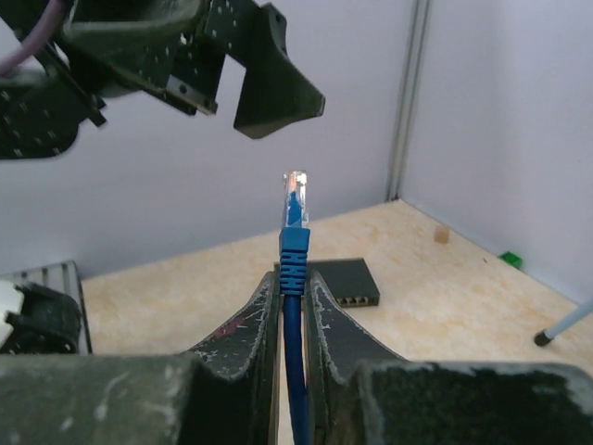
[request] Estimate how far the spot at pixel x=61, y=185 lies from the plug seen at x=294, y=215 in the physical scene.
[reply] around 63.8 centimetres
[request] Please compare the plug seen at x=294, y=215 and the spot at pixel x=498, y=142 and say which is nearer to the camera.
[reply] the plug seen at x=294, y=215
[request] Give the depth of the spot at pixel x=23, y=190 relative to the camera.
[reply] around 62.5 centimetres
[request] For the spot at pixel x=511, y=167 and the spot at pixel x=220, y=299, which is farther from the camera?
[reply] the spot at pixel x=511, y=167
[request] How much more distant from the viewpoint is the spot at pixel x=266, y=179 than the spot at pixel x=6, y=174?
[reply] around 23.0 centimetres
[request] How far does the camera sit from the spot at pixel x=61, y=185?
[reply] around 64.8 centimetres
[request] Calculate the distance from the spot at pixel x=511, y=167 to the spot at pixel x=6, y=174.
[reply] around 84.7 centimetres
